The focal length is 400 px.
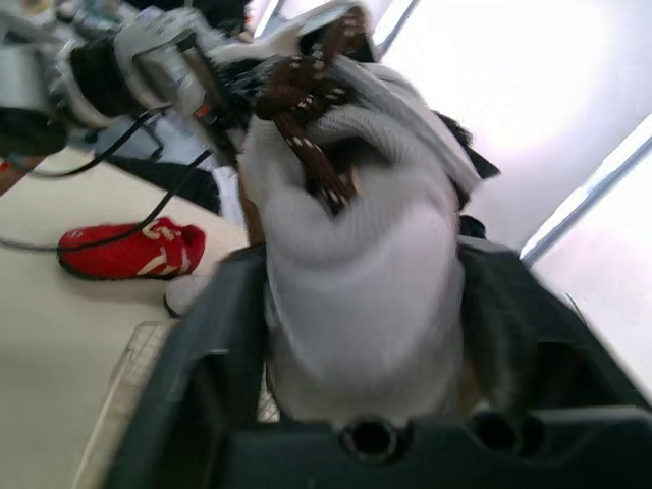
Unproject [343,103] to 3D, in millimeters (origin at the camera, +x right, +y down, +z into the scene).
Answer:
(4, -30, 84)

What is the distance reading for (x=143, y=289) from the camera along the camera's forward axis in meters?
0.485

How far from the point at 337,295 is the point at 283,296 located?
0.012 m

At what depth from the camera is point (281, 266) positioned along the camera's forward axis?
2.94 inches

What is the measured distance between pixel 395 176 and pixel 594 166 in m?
1.189

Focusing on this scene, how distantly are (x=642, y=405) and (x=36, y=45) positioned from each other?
0.383 m

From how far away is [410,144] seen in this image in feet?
0.261

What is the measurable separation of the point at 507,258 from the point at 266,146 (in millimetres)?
55

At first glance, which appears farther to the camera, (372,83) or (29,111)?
(29,111)

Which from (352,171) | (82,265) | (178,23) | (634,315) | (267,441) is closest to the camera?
(267,441)

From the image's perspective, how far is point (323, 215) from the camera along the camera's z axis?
76mm

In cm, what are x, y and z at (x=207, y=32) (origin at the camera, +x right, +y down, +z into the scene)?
(-7.5, -13.7, 25.4)

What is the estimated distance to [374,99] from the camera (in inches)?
3.27

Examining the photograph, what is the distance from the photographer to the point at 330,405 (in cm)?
7.5

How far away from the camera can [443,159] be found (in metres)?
0.083

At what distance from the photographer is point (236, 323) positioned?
6.8 cm

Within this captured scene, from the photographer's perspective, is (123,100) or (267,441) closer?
(267,441)

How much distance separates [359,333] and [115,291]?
463 millimetres

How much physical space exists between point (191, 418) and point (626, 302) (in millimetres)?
1005

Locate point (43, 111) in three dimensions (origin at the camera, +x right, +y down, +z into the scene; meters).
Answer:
(-0.208, -0.098, 0.292)

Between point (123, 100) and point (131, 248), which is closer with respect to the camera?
point (123, 100)

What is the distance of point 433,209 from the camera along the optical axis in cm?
7.5

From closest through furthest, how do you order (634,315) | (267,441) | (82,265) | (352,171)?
(267,441) < (352,171) < (82,265) < (634,315)
